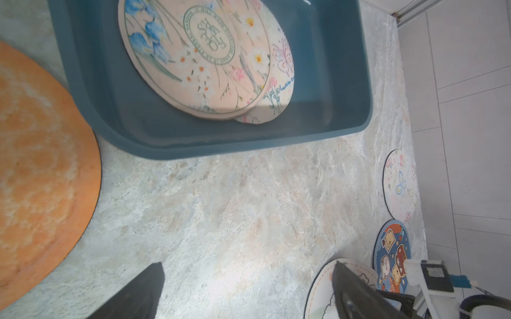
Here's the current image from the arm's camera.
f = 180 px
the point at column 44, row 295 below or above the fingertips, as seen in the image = below
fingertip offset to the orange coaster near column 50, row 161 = left 16.4 centimeters, up 2.4 centimeters and forward 6.9 centimeters
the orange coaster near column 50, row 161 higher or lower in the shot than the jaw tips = higher
